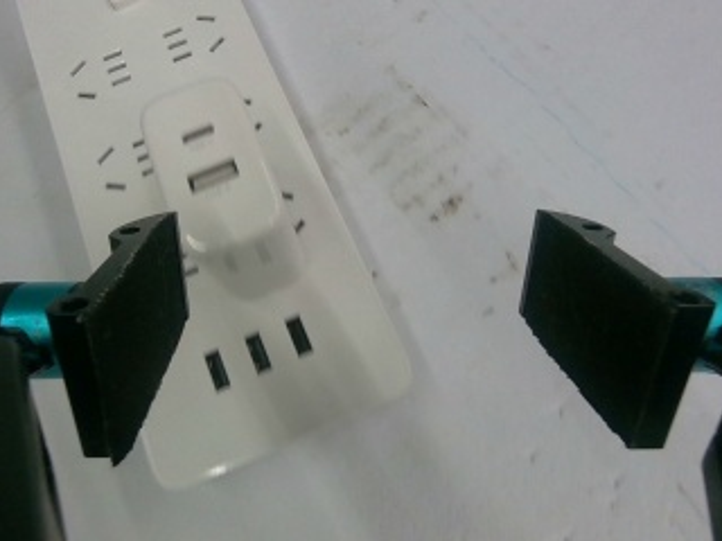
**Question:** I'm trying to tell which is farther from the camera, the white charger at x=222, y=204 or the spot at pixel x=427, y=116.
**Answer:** The spot at pixel x=427, y=116.

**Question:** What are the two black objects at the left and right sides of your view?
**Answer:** They are the fingers of your gripper.

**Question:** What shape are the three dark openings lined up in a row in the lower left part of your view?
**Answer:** The three openings are narrow rectangles.

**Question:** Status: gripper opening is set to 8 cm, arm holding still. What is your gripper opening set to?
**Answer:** My gripper opening is set to 8 cm.

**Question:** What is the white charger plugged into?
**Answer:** a white power strip

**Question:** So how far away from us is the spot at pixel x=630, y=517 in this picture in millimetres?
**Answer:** Roughly 171mm.

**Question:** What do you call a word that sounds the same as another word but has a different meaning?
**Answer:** It is called a homophone.

